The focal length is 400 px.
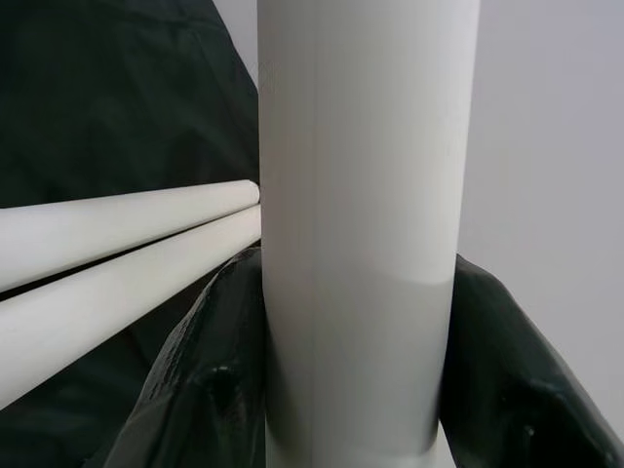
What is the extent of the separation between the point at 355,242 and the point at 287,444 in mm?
41

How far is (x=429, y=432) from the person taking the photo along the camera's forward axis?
0.072 metres

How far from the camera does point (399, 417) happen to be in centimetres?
6.7

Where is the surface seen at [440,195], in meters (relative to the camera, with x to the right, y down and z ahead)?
(0.020, -0.005, 0.063)

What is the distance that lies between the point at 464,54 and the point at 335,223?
0.110ft

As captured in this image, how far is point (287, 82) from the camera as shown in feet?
0.202

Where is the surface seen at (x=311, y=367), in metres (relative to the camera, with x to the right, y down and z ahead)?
(0.000, 0.023, 0.066)

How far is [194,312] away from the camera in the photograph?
6.8 centimetres

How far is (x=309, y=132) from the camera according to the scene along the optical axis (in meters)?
0.061

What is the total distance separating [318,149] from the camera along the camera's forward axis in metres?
0.060

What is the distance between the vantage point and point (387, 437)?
68mm

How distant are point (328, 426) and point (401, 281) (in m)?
0.029

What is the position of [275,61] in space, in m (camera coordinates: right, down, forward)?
(-0.006, -0.027, 0.063)

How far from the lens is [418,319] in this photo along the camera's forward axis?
64 mm

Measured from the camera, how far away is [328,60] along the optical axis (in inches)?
2.29

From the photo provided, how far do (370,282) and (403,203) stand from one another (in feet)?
0.043
